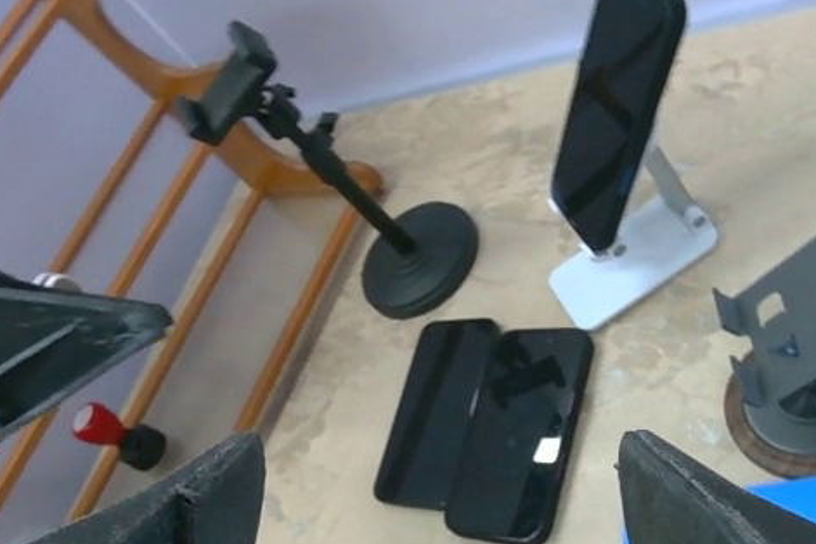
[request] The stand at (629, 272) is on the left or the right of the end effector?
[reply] Right.
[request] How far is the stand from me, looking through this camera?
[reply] 51.2 cm.
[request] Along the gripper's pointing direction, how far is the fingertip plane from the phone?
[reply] 29.6 cm.
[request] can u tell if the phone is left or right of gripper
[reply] Right.
